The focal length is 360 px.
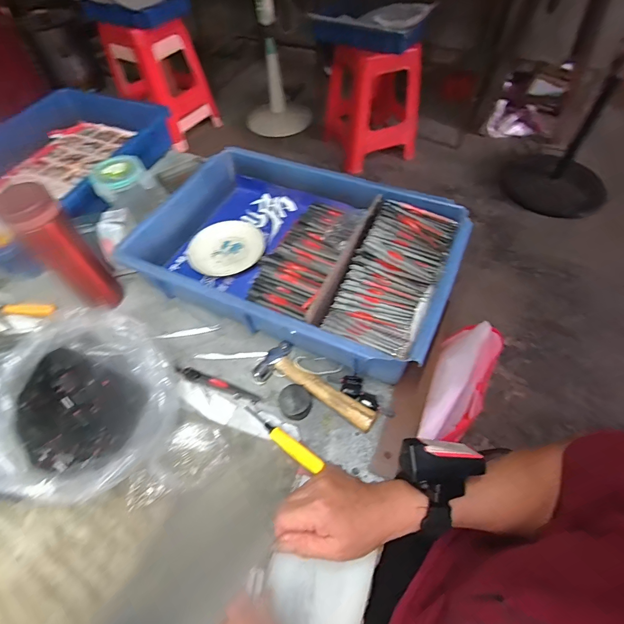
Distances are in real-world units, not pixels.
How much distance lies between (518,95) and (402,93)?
98.7cm

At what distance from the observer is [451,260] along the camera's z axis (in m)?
0.455

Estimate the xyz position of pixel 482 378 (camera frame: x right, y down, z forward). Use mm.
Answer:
(428, 167, 899)

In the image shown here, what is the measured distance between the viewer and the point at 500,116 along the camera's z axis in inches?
80.38

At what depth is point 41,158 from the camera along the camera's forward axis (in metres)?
0.745

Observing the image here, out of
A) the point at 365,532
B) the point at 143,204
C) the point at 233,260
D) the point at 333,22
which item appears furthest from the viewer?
the point at 333,22

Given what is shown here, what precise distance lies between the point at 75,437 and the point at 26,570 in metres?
0.127

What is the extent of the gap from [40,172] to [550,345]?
4.677 feet

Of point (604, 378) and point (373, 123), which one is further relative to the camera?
point (373, 123)

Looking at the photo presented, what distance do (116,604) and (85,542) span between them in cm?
6.9

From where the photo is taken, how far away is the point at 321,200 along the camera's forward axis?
620 mm

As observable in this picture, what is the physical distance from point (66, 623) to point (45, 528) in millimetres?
92

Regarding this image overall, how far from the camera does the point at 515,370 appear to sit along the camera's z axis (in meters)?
1.174

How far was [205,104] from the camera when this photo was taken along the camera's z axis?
196.4 cm

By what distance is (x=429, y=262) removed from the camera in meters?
0.500

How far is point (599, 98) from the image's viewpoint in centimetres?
194.8

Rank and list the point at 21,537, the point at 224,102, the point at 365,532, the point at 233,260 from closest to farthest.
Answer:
the point at 365,532
the point at 21,537
the point at 233,260
the point at 224,102

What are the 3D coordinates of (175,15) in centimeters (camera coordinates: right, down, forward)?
(-63.9, -138.9, 168.4)

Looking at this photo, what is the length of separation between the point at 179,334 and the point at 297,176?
1.094ft

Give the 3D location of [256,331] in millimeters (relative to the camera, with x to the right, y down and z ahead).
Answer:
(-78, 27, 501)

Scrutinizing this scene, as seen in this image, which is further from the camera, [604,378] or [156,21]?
[156,21]

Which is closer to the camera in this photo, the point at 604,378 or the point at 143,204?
the point at 143,204

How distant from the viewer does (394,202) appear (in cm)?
53.5
